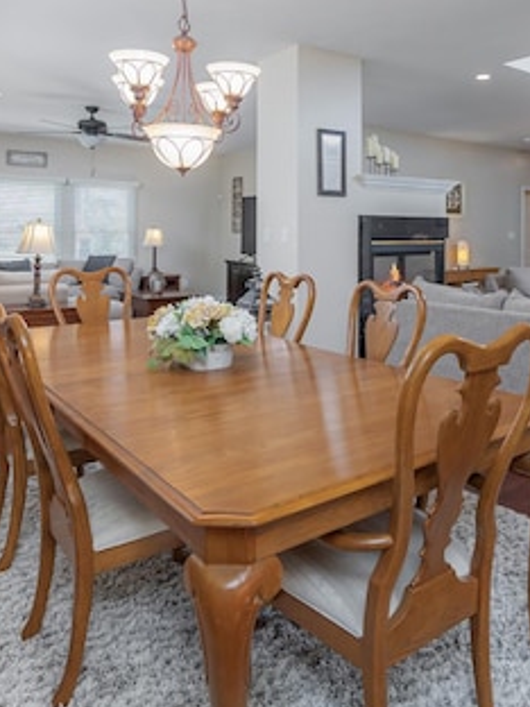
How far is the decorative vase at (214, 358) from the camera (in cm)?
226.0
